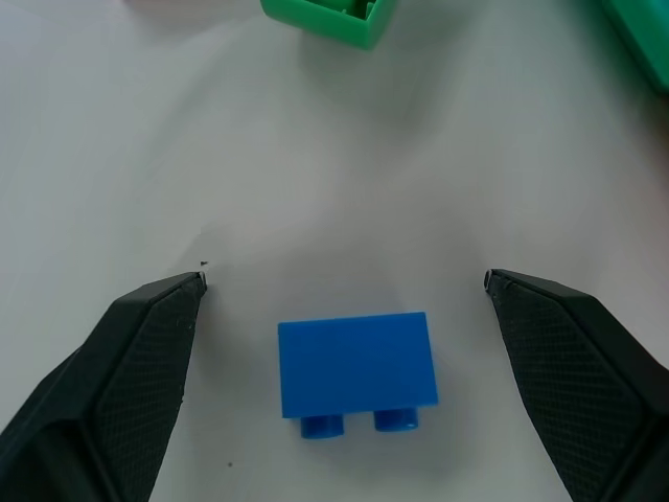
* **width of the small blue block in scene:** 1.8 centimetres
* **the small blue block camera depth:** 7.9 centimetres
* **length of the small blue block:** 2.9 centimetres
